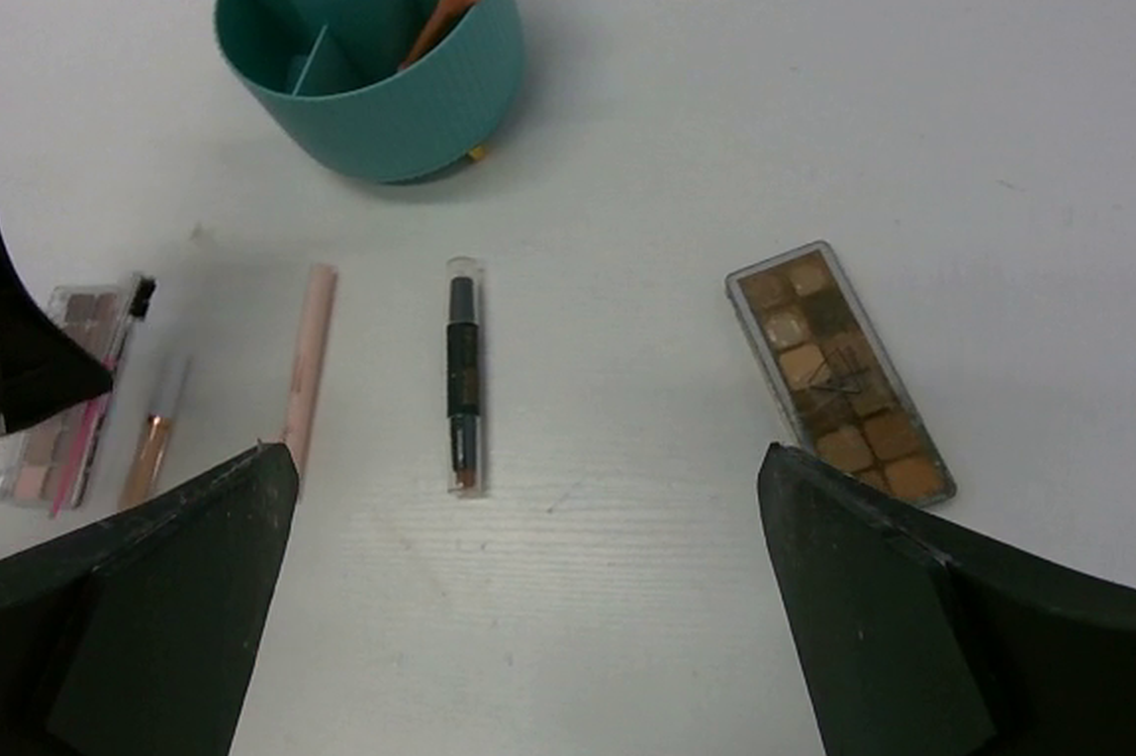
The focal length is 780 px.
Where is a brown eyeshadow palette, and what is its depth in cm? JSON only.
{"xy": [834, 382], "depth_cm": 34.8}
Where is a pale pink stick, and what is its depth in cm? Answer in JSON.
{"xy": [319, 299], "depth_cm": 42.6}
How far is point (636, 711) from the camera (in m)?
0.327
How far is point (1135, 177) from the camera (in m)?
0.355
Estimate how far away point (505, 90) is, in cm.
40.9
